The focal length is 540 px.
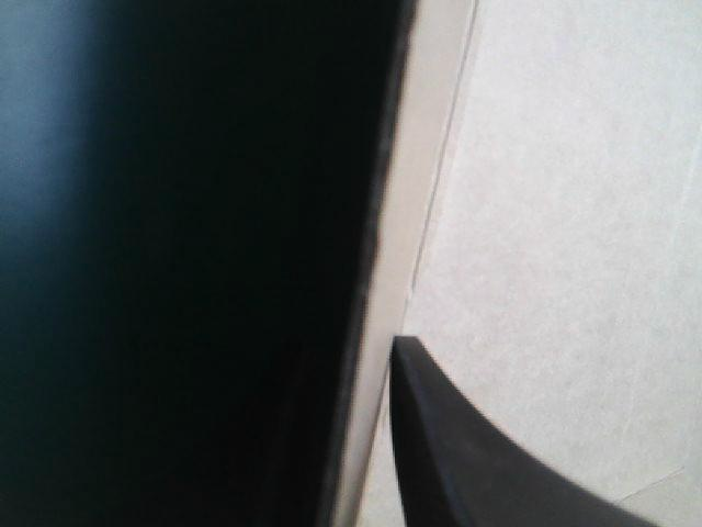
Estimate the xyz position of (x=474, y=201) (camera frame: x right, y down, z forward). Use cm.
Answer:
(4.0, -1.1, 17.1)

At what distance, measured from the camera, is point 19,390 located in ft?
0.325

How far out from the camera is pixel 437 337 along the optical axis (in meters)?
0.173

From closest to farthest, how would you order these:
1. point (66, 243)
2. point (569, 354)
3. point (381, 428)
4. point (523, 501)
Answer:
point (523, 501) → point (66, 243) → point (381, 428) → point (569, 354)

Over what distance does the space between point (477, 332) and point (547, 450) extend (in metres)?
0.092

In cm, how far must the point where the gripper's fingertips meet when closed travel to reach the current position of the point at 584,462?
20.0

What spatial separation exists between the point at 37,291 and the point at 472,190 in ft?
0.395

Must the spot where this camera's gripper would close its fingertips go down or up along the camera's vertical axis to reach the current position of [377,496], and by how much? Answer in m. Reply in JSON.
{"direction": "down", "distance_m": 0.050}

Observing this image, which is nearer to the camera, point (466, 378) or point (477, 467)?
point (477, 467)

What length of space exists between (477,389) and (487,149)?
85mm

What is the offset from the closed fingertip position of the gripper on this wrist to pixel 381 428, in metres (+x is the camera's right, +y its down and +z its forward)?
(0.009, 0.027, 0.046)

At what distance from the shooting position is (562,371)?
232 millimetres

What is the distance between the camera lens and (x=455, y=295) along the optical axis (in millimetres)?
175

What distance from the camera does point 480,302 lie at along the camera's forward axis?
18.5 cm

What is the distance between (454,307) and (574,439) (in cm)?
12.5

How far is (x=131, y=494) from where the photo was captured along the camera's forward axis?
116 mm

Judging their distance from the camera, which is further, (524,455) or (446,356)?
(446,356)

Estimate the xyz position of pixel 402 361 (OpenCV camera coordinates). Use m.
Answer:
(0.010, 0.024, 0.103)

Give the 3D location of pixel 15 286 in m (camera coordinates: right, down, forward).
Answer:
(-0.057, 0.009, 0.095)

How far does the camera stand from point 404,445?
99 mm

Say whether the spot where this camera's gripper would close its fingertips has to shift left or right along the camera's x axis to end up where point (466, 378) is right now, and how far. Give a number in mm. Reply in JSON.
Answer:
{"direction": "right", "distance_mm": 40}

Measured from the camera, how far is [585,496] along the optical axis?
0.207 ft

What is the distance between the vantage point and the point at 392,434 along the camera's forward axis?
0.112 m

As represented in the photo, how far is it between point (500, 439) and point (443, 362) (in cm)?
10.2

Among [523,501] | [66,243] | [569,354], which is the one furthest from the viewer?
[569,354]

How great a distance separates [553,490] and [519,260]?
0.451 ft

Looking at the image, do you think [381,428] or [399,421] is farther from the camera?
[381,428]
